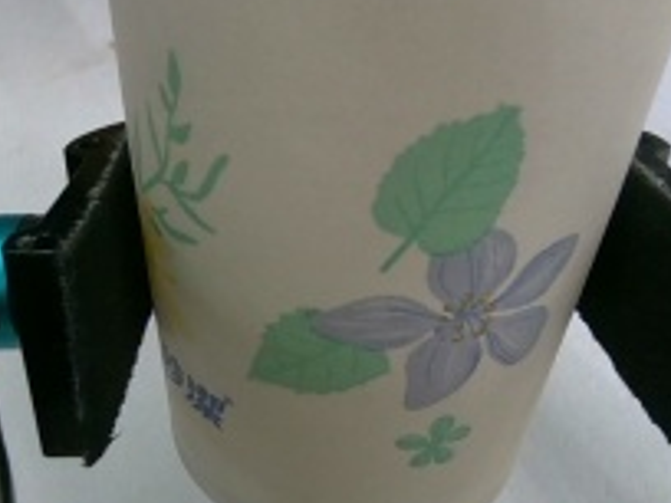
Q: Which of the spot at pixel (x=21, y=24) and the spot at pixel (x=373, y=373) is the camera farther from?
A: the spot at pixel (x=21, y=24)
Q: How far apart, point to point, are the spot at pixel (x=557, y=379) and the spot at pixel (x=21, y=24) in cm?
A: 23.6 cm
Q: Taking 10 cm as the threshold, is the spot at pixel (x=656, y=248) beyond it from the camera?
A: no
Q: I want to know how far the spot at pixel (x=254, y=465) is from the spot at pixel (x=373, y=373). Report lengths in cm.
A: 2.3 cm
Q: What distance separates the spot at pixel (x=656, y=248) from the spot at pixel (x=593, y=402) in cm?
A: 11.0 cm
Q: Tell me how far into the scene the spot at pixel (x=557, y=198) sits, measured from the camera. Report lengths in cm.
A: 7.2 cm
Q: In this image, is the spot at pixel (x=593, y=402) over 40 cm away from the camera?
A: no
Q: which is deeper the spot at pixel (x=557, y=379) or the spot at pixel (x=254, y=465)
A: the spot at pixel (x=557, y=379)
